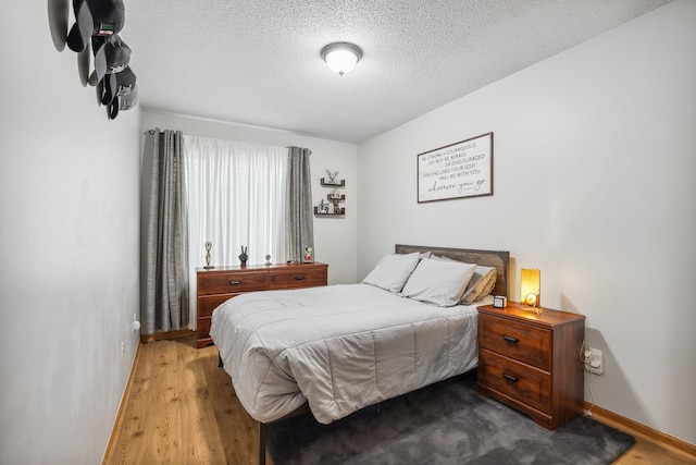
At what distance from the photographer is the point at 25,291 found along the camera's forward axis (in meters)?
0.83

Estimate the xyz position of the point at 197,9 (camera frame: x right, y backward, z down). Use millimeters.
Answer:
(-910, -2000, -1347)

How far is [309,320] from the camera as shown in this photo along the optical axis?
6.87ft

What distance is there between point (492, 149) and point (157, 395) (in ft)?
11.1

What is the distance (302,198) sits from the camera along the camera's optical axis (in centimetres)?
445

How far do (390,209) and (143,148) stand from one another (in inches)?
117

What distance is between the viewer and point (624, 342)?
212 centimetres

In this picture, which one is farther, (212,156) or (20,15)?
(212,156)

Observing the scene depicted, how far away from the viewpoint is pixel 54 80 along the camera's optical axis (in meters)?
1.00

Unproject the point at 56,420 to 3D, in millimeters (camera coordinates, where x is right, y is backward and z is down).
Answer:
(-906, -1026, 584)

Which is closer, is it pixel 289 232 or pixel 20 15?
pixel 20 15

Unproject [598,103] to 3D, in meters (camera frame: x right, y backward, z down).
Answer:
(1.71, -2.26, -0.88)

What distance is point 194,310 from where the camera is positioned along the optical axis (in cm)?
379

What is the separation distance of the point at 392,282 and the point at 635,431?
76.5 inches

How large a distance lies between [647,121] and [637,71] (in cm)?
34

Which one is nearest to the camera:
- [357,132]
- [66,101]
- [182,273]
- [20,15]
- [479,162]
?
[20,15]

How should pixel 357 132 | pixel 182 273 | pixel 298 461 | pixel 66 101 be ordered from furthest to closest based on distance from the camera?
pixel 357 132 → pixel 182 273 → pixel 298 461 → pixel 66 101

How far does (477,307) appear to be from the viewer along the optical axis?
2574 millimetres

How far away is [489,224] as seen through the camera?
3010mm

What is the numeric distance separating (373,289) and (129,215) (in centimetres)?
227

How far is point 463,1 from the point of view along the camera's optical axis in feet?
6.32

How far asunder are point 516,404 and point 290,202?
10.7 feet

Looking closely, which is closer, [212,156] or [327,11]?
[327,11]
